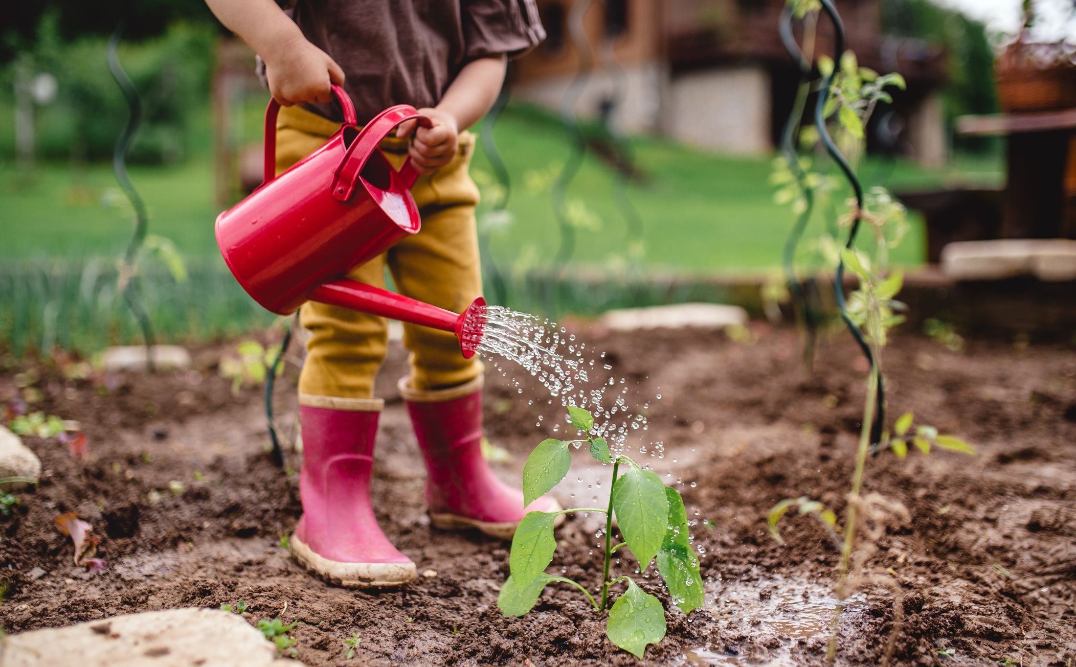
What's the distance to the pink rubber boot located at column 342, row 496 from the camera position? 934 mm
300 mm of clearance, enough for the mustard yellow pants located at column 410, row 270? yep
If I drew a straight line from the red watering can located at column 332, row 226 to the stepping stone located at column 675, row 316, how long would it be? 1361 mm
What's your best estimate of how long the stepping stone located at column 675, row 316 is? 345 mm
